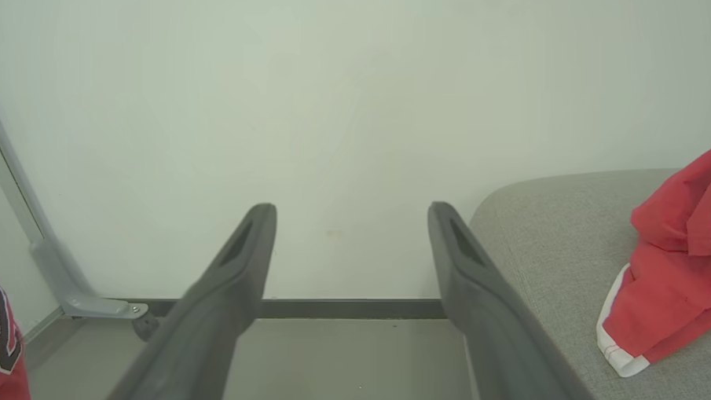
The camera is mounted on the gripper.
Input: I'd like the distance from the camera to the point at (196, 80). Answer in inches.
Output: ~25.7 inches.
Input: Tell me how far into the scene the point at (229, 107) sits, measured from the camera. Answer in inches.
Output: ~26.2 inches.
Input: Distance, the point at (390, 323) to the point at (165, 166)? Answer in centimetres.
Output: ~54.7 centimetres.
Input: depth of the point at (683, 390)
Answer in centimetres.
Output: ~23.3 centimetres.
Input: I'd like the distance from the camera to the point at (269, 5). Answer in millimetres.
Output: ~583 millimetres.
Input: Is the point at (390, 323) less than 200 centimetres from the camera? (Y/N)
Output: Y.
